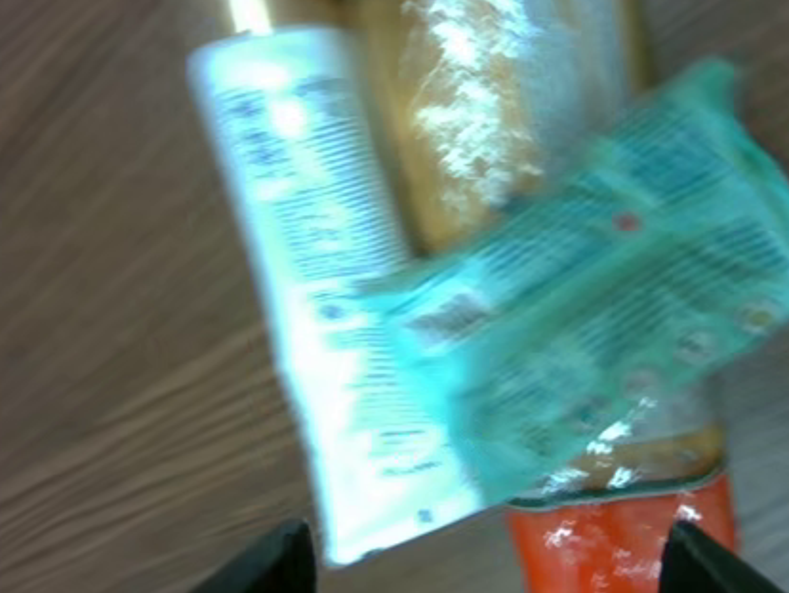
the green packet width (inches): 2.6
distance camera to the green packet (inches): 6.9
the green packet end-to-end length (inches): 4.8
